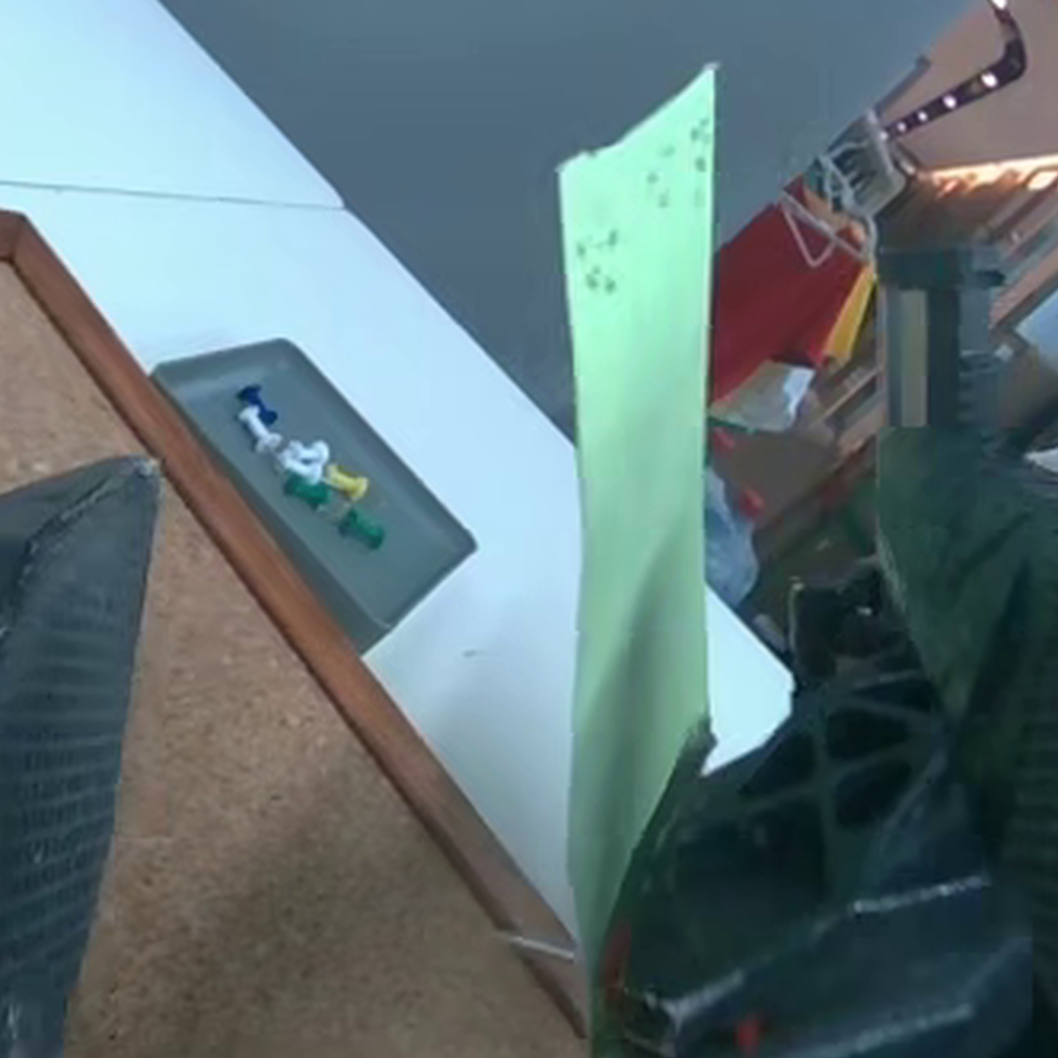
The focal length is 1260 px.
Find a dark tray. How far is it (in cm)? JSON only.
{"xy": [368, 591], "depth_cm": 33.6}
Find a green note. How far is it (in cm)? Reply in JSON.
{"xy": [635, 199], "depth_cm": 10.1}
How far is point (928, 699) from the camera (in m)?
0.106
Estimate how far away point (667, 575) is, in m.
0.112
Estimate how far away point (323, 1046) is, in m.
0.191
